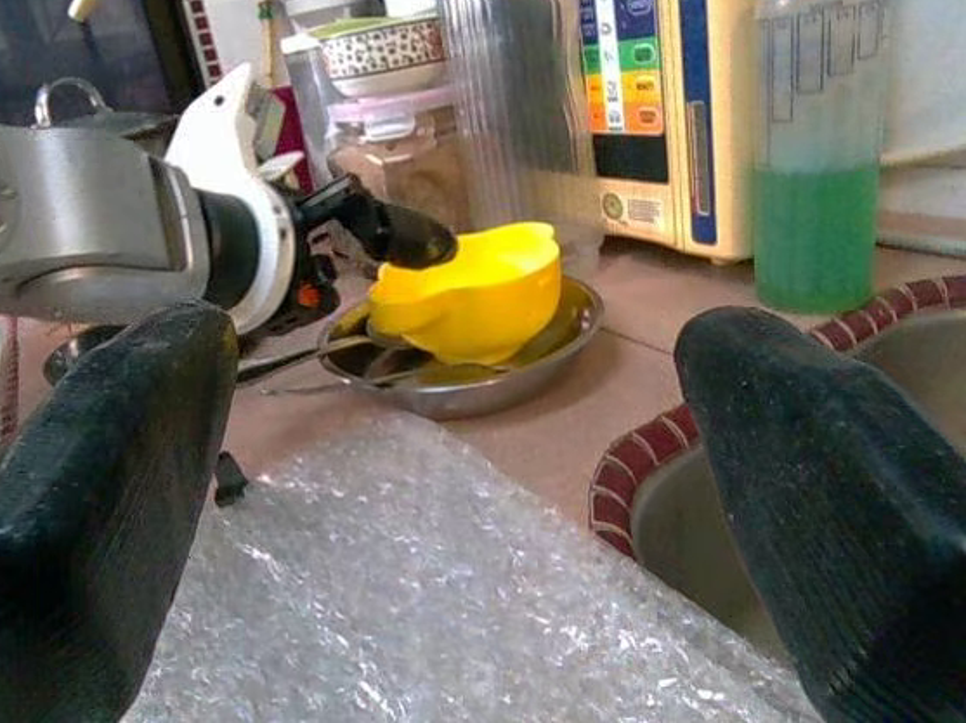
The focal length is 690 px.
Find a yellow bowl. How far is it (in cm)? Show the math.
Location: (474, 307)
Edge pixels: (372, 323), (560, 281)
Apparent span = sqrt((560 - 372)^2 + (323 - 281)^2) = 193 px
Physical span: about 10.3 cm
Distance from the camera = focal length * physical span / apparent span = 690 * 10.3 / 193 = 36.8 cm
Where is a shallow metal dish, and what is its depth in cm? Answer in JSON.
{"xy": [443, 392], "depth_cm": 33.2}
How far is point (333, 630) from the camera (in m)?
0.214
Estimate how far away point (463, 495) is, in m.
0.263
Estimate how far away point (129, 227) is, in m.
0.217
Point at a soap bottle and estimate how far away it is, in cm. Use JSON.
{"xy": [824, 25], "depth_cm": 32.6}
